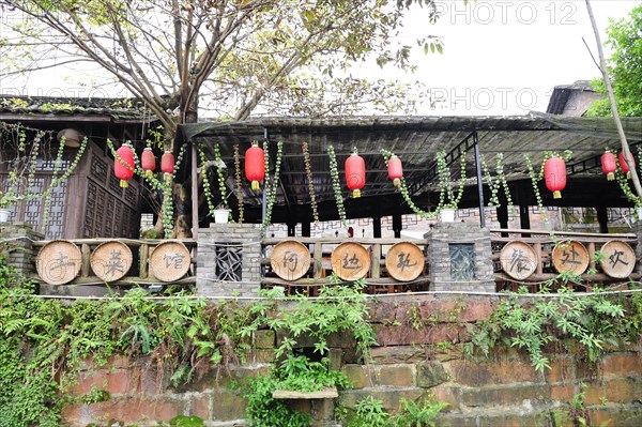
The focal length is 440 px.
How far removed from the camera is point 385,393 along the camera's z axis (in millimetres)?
5086

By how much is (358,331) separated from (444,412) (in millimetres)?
1415

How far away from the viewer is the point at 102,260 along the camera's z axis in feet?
17.6

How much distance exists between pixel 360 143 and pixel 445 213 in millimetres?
2094

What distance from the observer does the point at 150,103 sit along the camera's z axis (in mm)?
7246

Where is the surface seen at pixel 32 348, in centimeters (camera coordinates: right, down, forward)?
(-323, 151, 490)

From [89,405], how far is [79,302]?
114cm

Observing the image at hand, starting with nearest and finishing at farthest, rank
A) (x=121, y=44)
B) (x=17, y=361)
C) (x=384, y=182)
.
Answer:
(x=17, y=361), (x=121, y=44), (x=384, y=182)

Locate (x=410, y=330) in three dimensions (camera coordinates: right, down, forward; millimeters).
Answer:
(1076, 1405, 5262)

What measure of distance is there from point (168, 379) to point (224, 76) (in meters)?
6.56

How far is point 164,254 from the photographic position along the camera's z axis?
17.7 feet

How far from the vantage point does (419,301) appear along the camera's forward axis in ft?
17.6

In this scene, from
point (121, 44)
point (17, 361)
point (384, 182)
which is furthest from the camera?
point (384, 182)

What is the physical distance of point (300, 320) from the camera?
4961mm

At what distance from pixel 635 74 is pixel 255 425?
12.5m

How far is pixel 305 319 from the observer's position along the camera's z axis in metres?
4.93

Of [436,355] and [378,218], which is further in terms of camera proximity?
[378,218]

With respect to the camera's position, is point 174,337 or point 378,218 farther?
point 378,218

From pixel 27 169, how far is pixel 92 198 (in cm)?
106

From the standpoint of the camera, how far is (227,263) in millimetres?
5406

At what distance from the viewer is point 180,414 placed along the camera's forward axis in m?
4.84

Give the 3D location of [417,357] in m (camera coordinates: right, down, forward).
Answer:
(1.16, 1.73, 5.22)

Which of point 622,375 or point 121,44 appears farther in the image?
point 121,44
